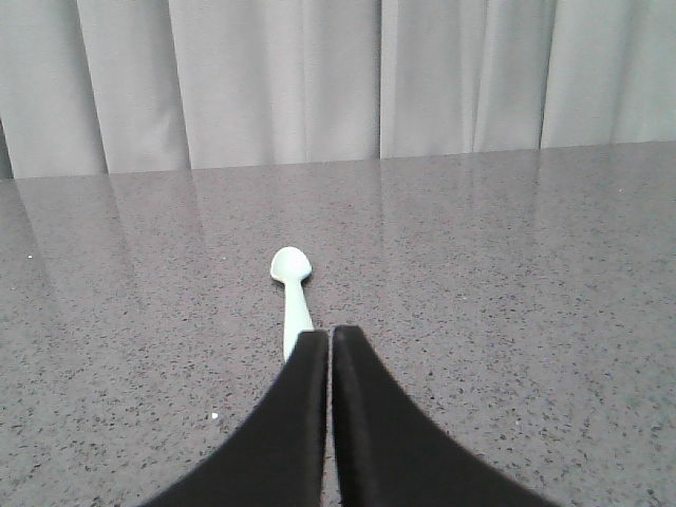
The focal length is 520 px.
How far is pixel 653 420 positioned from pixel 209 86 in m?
0.626

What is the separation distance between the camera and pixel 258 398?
0.945 ft

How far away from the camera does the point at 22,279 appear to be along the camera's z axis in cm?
44.7

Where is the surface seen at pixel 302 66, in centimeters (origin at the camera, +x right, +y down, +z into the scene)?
(-3.1, -22.3, 70.3)

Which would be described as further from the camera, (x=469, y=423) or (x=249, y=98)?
(x=249, y=98)

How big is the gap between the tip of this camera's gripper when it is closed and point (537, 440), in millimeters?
177

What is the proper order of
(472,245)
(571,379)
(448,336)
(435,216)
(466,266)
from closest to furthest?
(571,379)
(448,336)
(466,266)
(472,245)
(435,216)

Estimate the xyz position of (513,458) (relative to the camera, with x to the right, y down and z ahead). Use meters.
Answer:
(0.085, 0.103, 0.241)

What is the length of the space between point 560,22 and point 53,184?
0.704m

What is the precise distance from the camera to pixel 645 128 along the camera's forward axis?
75.0 centimetres

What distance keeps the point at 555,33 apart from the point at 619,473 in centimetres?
61.5

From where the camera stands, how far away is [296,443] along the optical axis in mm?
73

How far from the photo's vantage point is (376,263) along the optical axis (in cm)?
43.4

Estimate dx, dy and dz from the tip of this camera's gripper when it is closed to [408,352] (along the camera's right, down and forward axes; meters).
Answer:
(0.050, 0.043, 0.198)

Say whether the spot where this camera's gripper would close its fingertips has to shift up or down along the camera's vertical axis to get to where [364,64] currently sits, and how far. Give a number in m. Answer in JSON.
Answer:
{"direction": "up", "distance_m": 0.256}

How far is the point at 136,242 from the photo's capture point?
50.7 centimetres

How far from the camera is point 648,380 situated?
284mm

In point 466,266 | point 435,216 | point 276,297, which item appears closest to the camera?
point 276,297

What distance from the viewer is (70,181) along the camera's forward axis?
2.373 ft

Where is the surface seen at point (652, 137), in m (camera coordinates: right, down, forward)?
(0.464, -0.135, 0.752)

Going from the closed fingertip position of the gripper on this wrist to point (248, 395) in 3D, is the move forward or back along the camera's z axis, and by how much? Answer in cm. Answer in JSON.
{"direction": "forward", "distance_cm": 17.0}

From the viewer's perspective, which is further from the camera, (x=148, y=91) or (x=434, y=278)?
(x=148, y=91)

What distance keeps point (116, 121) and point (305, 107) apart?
0.261 metres

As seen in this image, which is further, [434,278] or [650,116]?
[650,116]

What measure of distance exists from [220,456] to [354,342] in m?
0.043

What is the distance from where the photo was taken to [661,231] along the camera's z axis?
45.9 centimetres

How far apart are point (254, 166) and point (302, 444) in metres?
0.690
